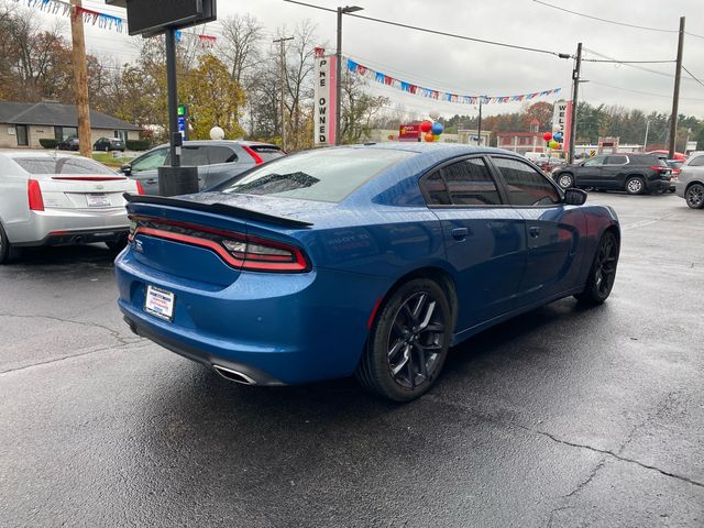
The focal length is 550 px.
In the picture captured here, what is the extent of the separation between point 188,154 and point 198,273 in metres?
7.75

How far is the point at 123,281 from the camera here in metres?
3.35

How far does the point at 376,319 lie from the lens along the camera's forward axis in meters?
3.05

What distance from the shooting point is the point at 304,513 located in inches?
90.7

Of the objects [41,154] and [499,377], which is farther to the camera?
[41,154]

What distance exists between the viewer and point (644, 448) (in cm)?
286

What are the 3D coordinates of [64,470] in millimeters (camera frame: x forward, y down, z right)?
(2570, 960, -1339)

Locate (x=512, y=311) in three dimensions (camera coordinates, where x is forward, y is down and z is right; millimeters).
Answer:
(4137, 359, 1199)

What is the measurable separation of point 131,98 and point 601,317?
56669 mm

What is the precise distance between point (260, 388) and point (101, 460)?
3.47ft

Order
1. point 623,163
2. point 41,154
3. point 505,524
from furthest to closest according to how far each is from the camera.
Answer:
point 623,163
point 41,154
point 505,524

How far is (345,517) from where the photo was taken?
228cm

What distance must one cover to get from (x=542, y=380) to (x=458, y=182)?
4.76ft

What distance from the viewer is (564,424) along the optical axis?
3.10m

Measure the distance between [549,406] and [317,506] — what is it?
5.47 feet

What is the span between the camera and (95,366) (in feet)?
12.5

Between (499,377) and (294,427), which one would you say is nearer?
(294,427)

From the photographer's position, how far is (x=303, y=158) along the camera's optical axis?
4.05 metres

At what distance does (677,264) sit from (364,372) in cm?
677

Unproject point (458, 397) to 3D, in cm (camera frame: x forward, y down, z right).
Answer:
(344, 83, 66)

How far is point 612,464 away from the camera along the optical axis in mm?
2691

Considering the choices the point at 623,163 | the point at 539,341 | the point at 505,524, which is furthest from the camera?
the point at 623,163
